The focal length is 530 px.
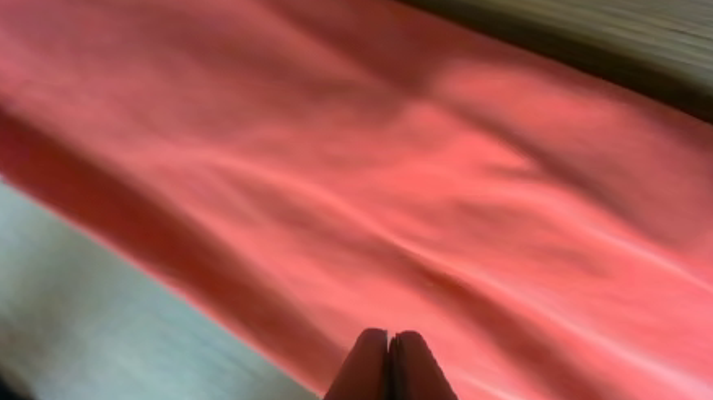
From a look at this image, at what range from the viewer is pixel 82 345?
0.35 m

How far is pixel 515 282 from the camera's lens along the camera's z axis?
13.4cm

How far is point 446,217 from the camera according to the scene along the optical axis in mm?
133

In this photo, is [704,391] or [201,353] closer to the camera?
[704,391]

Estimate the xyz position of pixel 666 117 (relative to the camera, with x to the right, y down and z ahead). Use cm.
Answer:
(6.3, -1.7, 10.2)

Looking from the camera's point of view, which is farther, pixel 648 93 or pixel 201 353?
pixel 201 353

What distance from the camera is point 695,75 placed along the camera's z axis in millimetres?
106

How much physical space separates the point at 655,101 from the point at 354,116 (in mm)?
68

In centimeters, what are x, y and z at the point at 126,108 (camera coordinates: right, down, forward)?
(-7.4, -3.0, 17.3)

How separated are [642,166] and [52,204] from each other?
215 mm

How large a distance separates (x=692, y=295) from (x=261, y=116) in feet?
0.37

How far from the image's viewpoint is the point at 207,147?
161mm

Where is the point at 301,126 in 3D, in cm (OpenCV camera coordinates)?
(-1.4, -2.0, 13.8)

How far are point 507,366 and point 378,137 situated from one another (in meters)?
0.08

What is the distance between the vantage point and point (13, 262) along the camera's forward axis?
13.41 inches

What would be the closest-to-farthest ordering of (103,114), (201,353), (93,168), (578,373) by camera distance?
(578,373), (103,114), (93,168), (201,353)

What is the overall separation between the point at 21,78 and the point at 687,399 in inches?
9.28

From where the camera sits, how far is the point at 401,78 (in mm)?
122

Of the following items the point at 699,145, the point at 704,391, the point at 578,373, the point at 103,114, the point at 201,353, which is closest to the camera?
the point at 699,145

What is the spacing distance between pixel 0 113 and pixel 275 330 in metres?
0.14

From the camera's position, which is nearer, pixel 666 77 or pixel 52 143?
pixel 666 77

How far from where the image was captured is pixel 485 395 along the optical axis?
16.3 centimetres

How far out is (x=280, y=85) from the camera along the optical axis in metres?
0.14
